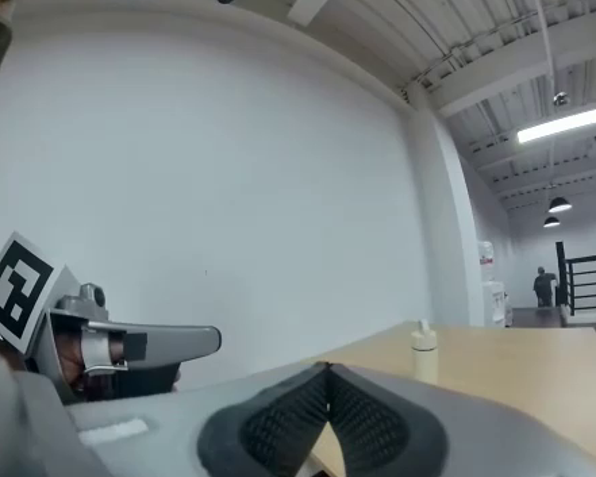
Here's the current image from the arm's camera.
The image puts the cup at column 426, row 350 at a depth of 1 ft.
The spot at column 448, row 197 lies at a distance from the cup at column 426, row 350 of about 5 ft.
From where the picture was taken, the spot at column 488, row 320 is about 4 ft away.
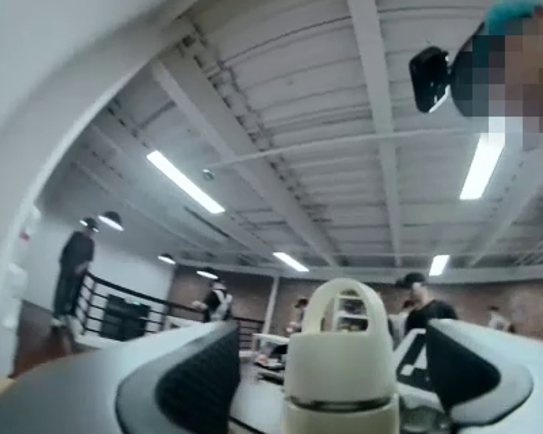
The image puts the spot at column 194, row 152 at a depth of 9 ft.
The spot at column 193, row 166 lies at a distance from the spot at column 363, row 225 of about 10 ft.
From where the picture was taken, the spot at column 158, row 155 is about 7 ft away.
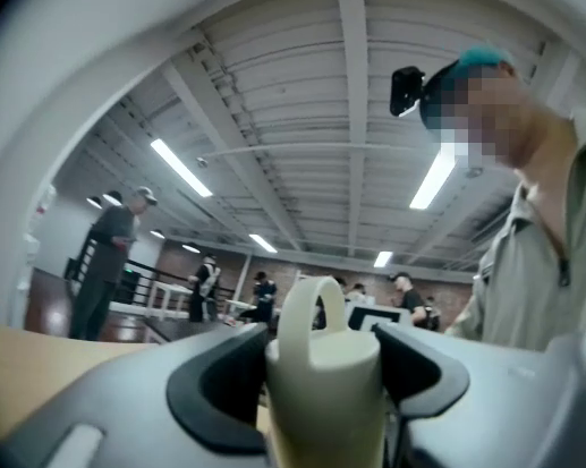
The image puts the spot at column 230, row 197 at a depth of 12 ft.
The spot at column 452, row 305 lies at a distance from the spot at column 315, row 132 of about 18 ft.
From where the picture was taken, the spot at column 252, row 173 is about 8 ft away.
